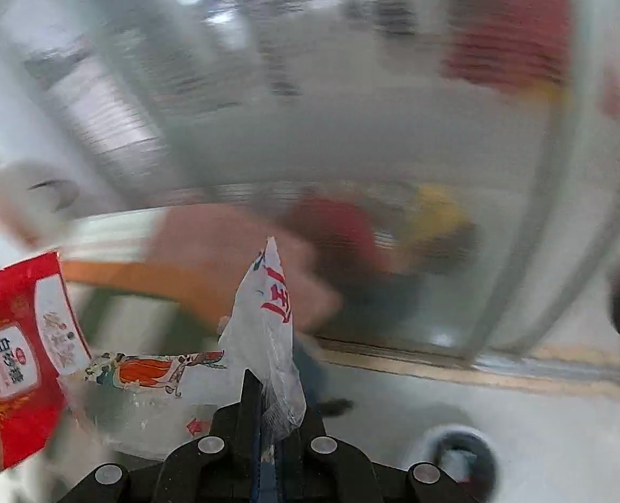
The estimated distance from the surface at [111, 84] to the surface at [143, 223] is 9 inches.
The camera is separated from the surface at [140, 275] by 13 inches.
Out of the surface at [351, 227] and the surface at [143, 223], closest to the camera is the surface at [143, 223].
